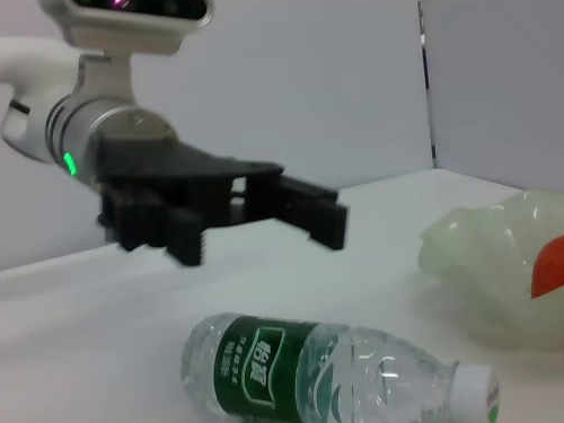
hey which is further back, the surface at column 305, row 34 or the plate at pixel column 504, row 256
=> That's the surface at column 305, row 34.
Tell me whether the surface at column 14, row 382 is closer to the camera than the surface at column 484, row 404. (yes/no)
=> No.
How far away from the viewer does the surface at column 278, row 41 sit?
=> 33.9 inches from the camera.
Which object has the greater depth, the surface at column 46, row 297 or the surface at column 478, row 125?
=> The surface at column 478, row 125, it's more distant.
What's the straight distance from the surface at column 305, row 34 over to the plate at pixel column 504, row 256?
=> About 17.3 inches.
Camera distance of the surface at column 382, row 221?
=> It's 29.8 inches away.
In three-dimensional space, how far apart are the surface at column 382, row 221 and the surface at column 484, row 404?
=> Roughly 17.0 inches in a straight line.
